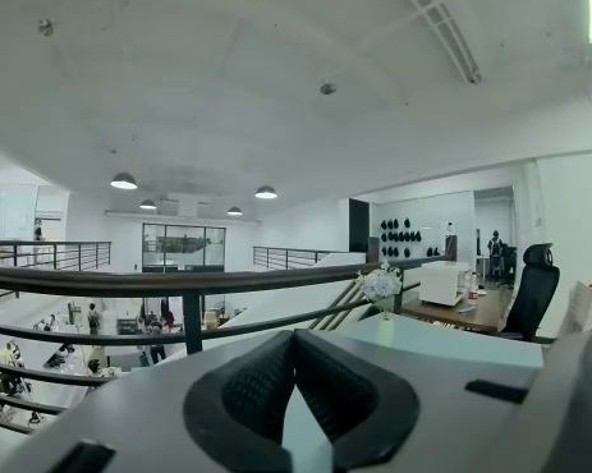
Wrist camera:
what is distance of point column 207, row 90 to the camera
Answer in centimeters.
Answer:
About 233.7cm.
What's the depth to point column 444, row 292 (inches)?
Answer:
About 41.9in.
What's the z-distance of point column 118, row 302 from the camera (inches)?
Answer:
About 211.4in.
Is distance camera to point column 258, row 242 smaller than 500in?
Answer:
Yep.
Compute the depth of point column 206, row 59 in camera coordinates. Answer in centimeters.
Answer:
About 180.6cm.
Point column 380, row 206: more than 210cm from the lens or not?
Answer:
Yep.
